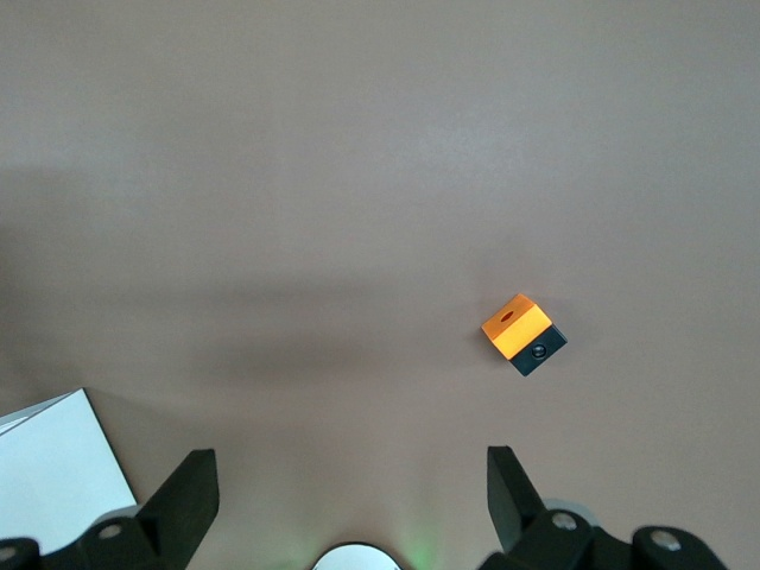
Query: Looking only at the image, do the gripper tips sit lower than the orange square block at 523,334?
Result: yes
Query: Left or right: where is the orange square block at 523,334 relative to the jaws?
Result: right
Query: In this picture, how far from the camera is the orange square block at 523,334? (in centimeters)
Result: 56.5 centimeters
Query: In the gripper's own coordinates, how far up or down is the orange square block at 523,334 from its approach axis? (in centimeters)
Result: 4.5 centimeters down
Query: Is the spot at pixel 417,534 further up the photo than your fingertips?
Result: no
